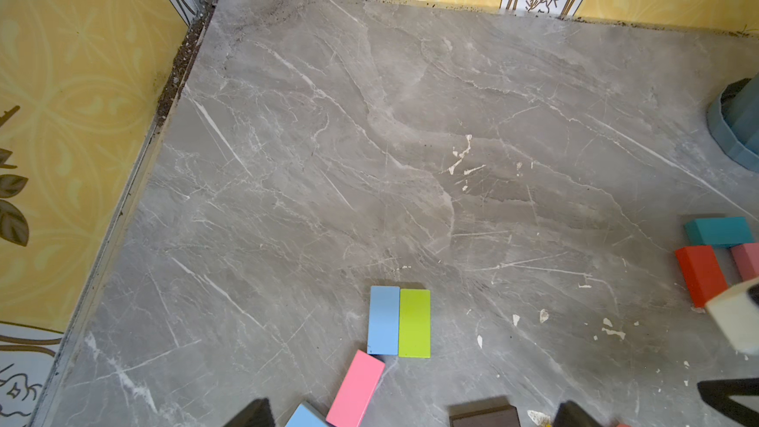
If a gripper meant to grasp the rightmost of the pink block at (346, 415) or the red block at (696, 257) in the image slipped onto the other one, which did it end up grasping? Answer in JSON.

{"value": "the pink block"}

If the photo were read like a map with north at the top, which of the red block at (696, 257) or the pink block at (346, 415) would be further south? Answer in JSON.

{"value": "the pink block"}

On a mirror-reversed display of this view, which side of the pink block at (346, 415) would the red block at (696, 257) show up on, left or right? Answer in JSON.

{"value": "left"}

